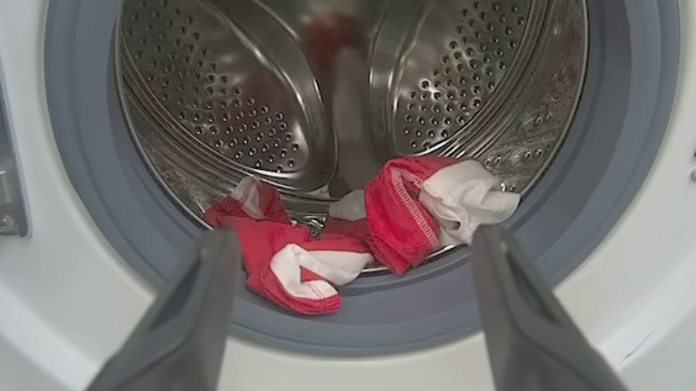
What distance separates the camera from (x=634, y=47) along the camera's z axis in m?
0.324

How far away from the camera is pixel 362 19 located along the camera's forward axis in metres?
0.667

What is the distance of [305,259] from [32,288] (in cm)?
17.1

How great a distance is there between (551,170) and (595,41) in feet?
0.348

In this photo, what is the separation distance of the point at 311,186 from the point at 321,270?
32.7 cm

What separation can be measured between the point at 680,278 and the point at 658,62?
159 mm

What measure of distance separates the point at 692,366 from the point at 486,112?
0.369 meters

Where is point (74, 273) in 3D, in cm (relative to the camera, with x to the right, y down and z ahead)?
(-16.4, 4.7, 36.1)

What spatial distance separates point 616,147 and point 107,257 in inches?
12.25

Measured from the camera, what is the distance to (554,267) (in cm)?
38.9

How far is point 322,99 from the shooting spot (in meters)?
0.707

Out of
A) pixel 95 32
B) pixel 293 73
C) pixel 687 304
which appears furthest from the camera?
pixel 293 73

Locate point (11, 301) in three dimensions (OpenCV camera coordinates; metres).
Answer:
(-0.202, 0.064, 0.360)

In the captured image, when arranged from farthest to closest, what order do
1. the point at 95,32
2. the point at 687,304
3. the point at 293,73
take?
1. the point at 293,73
2. the point at 687,304
3. the point at 95,32

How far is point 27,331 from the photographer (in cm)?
36.5

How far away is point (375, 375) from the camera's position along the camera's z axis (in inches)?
16.77

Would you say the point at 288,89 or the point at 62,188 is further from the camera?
the point at 288,89

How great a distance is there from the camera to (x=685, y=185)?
1.221 ft

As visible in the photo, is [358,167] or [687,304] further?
[358,167]

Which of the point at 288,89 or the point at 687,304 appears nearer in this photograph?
the point at 687,304

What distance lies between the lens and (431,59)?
68.1 cm

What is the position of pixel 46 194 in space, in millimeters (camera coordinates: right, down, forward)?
(-168, 0, 334)

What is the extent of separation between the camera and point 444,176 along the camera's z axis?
450 mm
